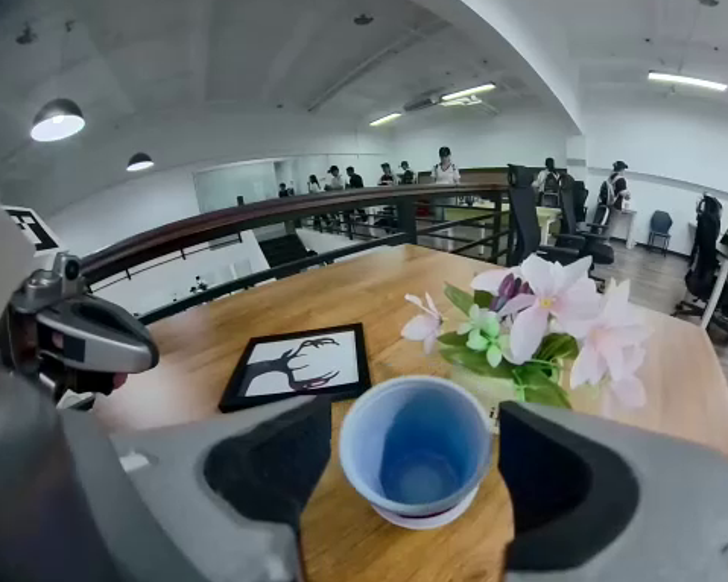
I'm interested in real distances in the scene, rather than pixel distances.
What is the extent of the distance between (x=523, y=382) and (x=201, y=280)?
16.130 ft

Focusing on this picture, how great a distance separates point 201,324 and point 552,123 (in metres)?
5.926

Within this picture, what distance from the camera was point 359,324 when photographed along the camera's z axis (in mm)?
407

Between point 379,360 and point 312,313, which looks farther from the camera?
point 312,313

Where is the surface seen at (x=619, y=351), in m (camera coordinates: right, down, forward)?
(0.161, 0.041, 0.090)

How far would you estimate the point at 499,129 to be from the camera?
391.4 cm

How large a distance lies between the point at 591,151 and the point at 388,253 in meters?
5.186

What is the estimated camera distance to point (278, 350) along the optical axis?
374mm

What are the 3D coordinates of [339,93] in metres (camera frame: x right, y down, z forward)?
(-0.696, -4.221, 4.091)

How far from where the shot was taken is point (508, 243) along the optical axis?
1837mm

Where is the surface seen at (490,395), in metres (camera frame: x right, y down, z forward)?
(0.113, 0.099, 0.180)

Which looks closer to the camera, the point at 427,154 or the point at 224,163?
the point at 224,163

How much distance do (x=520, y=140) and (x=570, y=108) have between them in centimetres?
176.8

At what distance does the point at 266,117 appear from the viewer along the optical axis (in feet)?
14.575

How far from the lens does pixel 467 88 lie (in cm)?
320.3

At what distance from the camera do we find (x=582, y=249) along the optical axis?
1.347 metres

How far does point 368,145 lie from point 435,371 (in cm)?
654.0

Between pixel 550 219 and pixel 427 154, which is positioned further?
pixel 427 154

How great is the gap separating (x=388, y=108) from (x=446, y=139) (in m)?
1.708

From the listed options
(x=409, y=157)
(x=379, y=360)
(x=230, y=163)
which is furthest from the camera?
(x=409, y=157)

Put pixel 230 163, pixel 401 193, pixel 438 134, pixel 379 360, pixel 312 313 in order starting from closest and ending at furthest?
pixel 379 360 → pixel 312 313 → pixel 401 193 → pixel 230 163 → pixel 438 134

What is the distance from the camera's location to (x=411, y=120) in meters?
5.175

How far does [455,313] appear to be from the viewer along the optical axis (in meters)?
0.416
